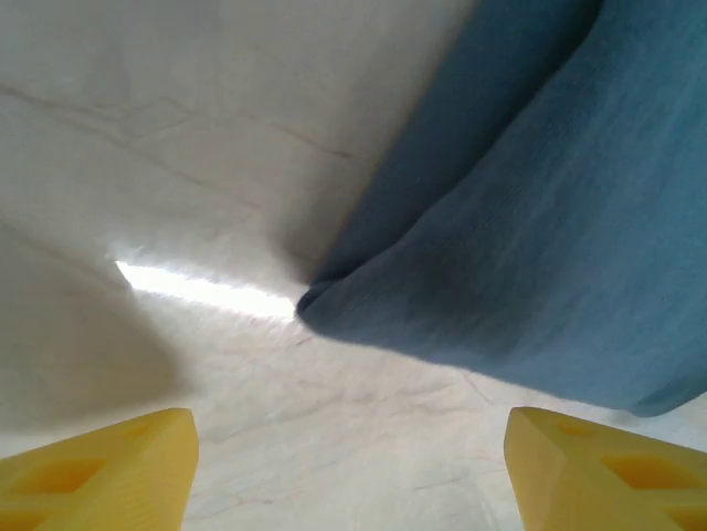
- In this picture, how far from the camera is point (x=197, y=398)? Report lengths in inches. A rough figure will do.
- 4 inches
- How far into the scene is point (x=224, y=146), counting from the camera? Report lengths in inches. A rough figure will do.
- 3 inches
- Point (x=27, y=148) to point (x=352, y=188), how far? Report lengths in inches. A rough figure will do.
- 2 inches
- what is distance of point (x=352, y=188) to the camera
Report lengths in inches. A rough figure will do.
- 3 inches
- Is point (x=20, y=428) nearer than 7 inches to the camera or not? (Y/N)
- Y
- Work out which of point (x=376, y=144) and point (x=602, y=499) is closer to the camera.
- point (x=602, y=499)
- What's the distance between point (x=224, y=146) and point (x=20, y=428)? Report lengths in inches. A rough figure will do.
- 3 inches
